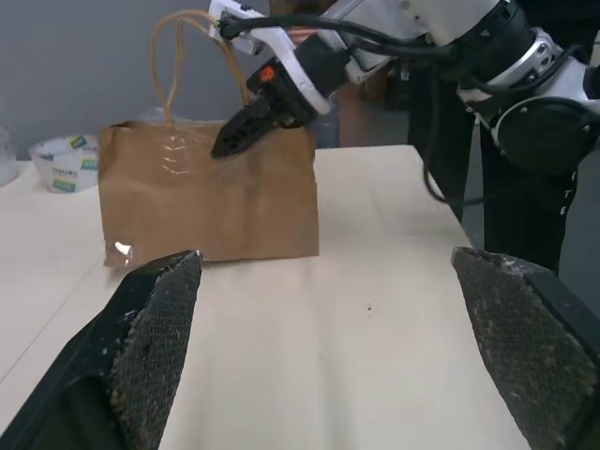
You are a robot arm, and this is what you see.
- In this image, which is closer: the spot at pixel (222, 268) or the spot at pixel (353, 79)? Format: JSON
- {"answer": "spot at pixel (353, 79)"}
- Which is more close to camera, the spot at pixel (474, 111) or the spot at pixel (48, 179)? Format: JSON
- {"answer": "spot at pixel (474, 111)"}
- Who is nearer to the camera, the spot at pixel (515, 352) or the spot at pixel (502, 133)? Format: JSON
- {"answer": "spot at pixel (515, 352)"}
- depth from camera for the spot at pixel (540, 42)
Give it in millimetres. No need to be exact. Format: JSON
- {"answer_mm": 253}
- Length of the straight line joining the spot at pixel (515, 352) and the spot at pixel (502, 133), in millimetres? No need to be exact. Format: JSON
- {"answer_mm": 255}
